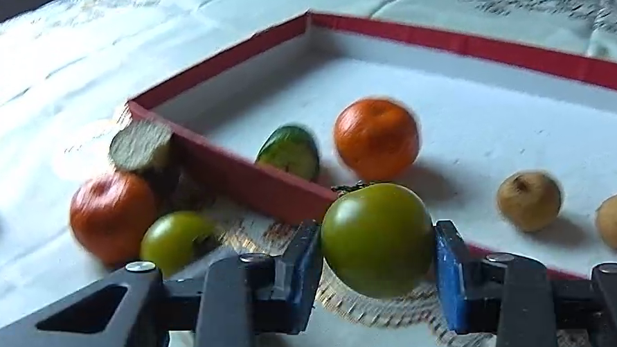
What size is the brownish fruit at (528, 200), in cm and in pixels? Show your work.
True span: about 2.7 cm
Edges: (509, 220), (552, 177)
Span in the image = sqrt((552 - 509)^2 + (220 - 177)^2) = 61 px
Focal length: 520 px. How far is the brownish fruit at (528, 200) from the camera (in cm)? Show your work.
Distance from the camera = focal length * true span / span in the image = 520 * 2.7 / 61 = 23.0 cm
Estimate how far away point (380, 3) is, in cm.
52.3
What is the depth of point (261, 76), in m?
0.374
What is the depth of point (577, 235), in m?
0.222
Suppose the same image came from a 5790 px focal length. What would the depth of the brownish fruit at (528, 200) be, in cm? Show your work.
Distance from the camera = focal length * true span / span in the image = 5790 * 2.7 / 61 = 256.3 cm
